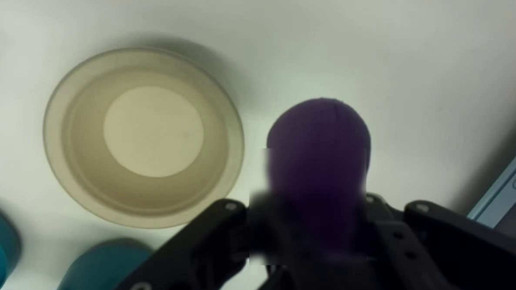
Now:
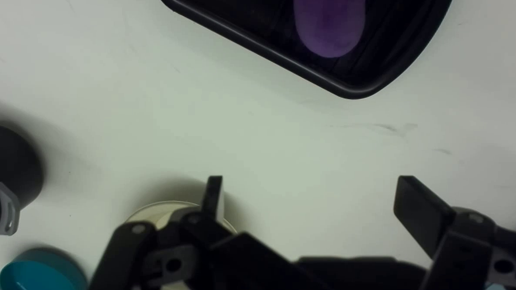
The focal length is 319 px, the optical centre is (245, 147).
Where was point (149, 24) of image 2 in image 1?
out of view
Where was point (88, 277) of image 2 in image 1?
[26, 227]
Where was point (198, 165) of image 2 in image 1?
[157, 7]
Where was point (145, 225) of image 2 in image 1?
on the gripper
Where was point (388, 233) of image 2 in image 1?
[430, 76]
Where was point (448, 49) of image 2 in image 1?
out of view
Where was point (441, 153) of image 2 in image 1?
out of view
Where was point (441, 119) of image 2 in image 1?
out of view
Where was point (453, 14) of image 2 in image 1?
out of view
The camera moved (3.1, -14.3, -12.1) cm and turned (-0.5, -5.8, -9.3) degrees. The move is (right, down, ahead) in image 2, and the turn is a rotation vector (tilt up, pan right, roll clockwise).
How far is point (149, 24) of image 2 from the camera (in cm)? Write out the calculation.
In image 1: out of view, so can't triangulate
Estimated depth ≈ 31.8 cm
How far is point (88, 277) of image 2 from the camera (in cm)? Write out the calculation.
In image 1: (26, 227)
Lens distortion: small
Without the rotation = (26, 227) rotated by (0.5, 5.8, 9.3) degrees = (62, 188)
Parallax in y = 188 − 277 = -89 px
Pixels from centre = 188 − 147 = 41 px
Depth = (focal length × move down − pixels from centre × move ahead) / parallax = (319 × (-14.3) − 41 × (-12.1)) / (-89) = (-4561.7 − (-496.1)) / (-89) = -4065.6 / (-89) = 45.7 cm
